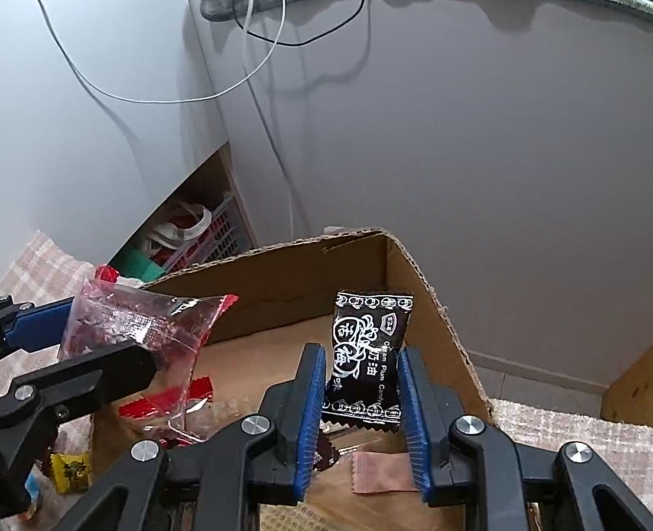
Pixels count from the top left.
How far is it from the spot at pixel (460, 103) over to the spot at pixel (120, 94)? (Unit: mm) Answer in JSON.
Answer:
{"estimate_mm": 489}
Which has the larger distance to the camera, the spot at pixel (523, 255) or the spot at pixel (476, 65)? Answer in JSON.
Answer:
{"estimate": "spot at pixel (523, 255)"}
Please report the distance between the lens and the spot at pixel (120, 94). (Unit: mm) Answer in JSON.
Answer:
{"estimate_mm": 436}
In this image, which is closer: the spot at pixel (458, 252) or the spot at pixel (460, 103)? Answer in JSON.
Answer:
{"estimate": "spot at pixel (460, 103)"}
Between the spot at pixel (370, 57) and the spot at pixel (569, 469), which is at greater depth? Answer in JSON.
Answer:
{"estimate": "spot at pixel (370, 57)"}
